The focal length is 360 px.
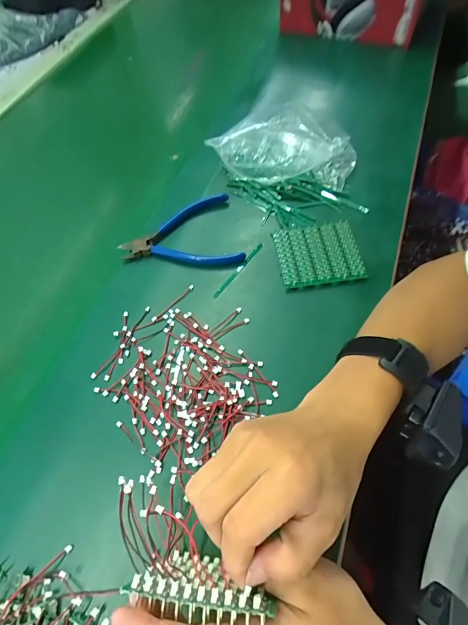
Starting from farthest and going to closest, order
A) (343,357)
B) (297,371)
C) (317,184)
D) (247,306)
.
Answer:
(317,184) > (247,306) > (297,371) > (343,357)

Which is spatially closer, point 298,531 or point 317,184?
point 298,531

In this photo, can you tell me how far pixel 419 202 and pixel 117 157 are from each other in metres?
1.031

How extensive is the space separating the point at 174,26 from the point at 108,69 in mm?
253

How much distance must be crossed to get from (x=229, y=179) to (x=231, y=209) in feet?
0.157

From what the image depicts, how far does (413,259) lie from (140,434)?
0.730m

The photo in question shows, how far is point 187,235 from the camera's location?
432 mm

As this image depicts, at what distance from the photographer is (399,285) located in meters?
0.341

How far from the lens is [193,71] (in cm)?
103.9

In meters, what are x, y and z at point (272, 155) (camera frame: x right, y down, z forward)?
(0.052, -0.211, 0.484)

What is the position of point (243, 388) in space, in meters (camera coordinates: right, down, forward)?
(0.009, 0.069, 0.331)

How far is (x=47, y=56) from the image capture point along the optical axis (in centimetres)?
81.5

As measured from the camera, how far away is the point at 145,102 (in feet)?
3.788

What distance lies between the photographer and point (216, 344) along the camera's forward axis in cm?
35.6

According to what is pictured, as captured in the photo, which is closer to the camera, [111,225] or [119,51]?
[119,51]

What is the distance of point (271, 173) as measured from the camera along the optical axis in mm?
459

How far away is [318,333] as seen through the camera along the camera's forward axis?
365mm

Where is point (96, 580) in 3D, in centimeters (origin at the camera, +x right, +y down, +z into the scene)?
(-10.6, 20.6, 27.7)

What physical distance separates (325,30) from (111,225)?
3.563ft

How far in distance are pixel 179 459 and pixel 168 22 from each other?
3.467 feet

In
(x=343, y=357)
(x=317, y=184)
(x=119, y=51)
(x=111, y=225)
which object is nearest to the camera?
(x=343, y=357)

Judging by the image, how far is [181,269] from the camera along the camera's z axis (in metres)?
0.409

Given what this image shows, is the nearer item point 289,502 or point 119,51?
point 289,502
